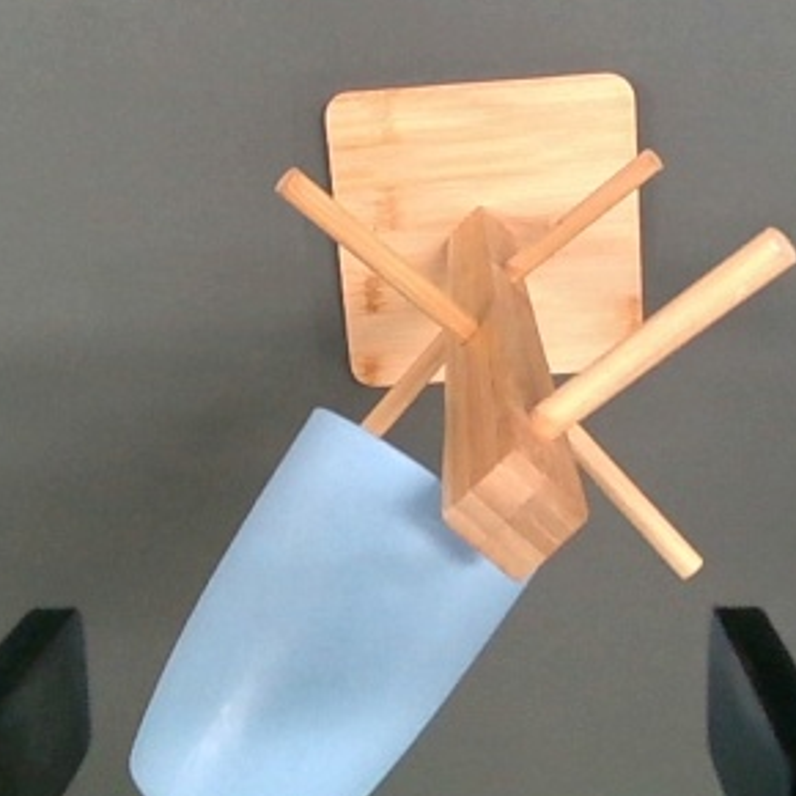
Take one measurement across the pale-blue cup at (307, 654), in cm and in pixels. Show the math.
True span ≈ 6.7 cm
Edge pixels: (207, 587), (419, 728)
Span in the image = √((419 − 207)² + (728 − 587)²) = 255 px
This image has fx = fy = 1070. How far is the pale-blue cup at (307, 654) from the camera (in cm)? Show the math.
Distance = focal length × true span / span in the image = 1070 × 6.7 / 255 = 28.1 cm
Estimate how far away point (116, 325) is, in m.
0.59
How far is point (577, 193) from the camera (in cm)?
56.9
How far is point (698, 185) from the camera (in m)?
0.58
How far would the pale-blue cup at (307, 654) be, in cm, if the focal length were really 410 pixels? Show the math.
Distance = focal length × true span / span in the image = 410 × 6.7 / 255 = 10.8 cm
